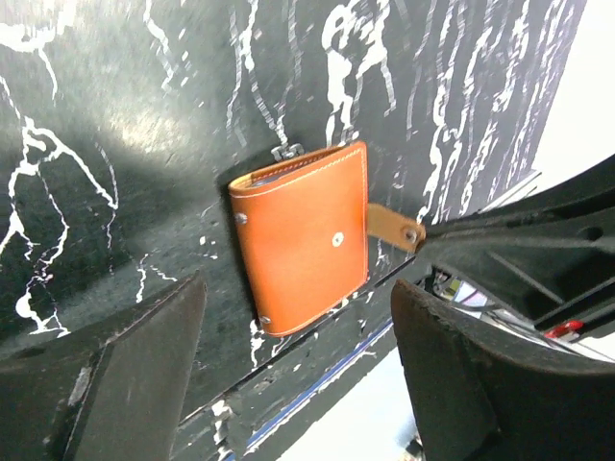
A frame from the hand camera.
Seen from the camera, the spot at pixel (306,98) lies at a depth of 0.197 m.
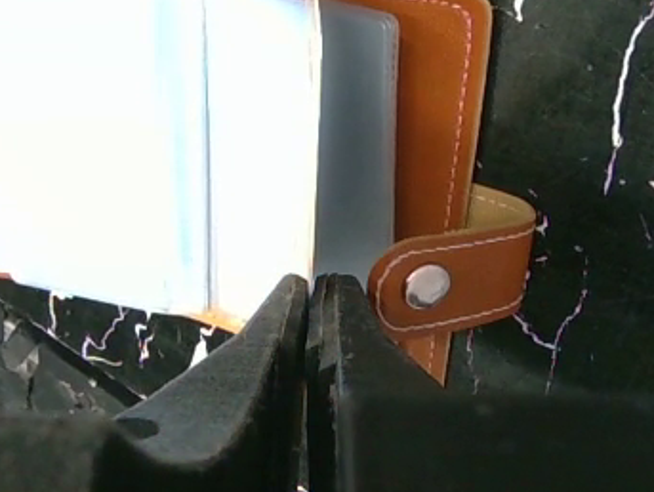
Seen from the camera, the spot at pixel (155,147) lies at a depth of 0.196 m.
